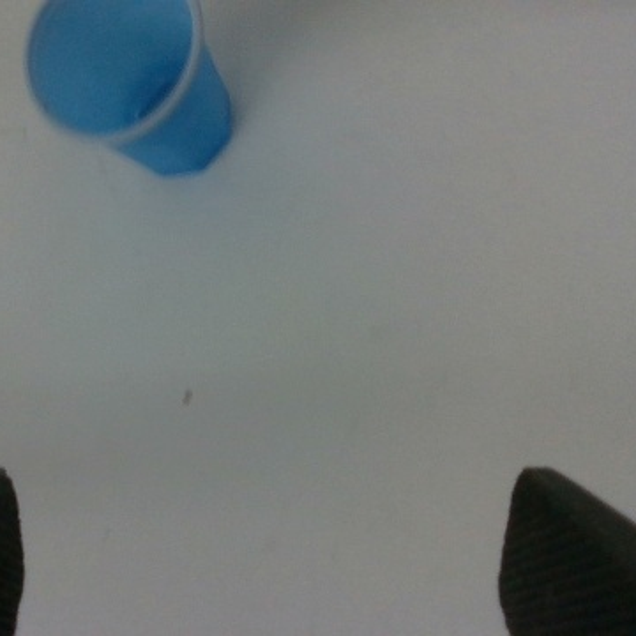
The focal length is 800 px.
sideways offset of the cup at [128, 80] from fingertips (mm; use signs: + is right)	-46
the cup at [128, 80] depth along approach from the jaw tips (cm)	25.7
